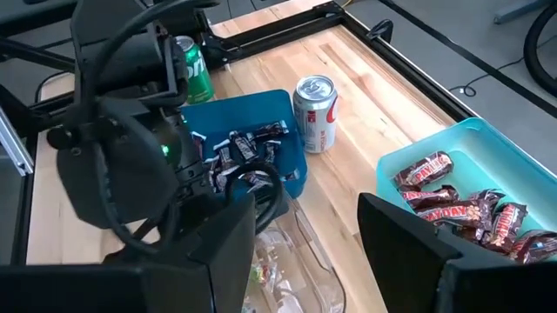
**My fingers vs the blue tray near (240, 113): how far apart, left to right? Reply in plain English.**
The sideways correction needed to align the end effector with the blue tray near (240, 113) is 0.089 m to the left.

**Does the TCP fall short of the blue tray near (240, 113) after 0.2 m along its heading?**
Yep.

**Tool tip moves 0.1 m along its heading. Still short of the dark red candy bar near (432, 168) afterwards?**
Yep.

